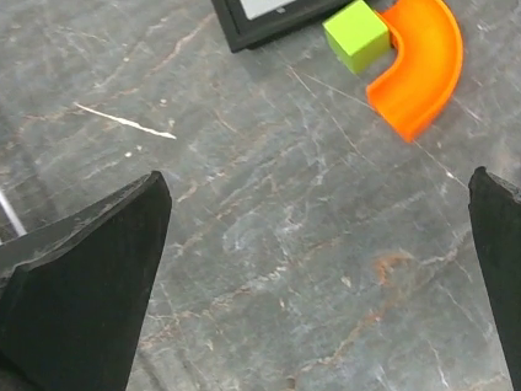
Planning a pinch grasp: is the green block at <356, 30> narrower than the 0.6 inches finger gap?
No
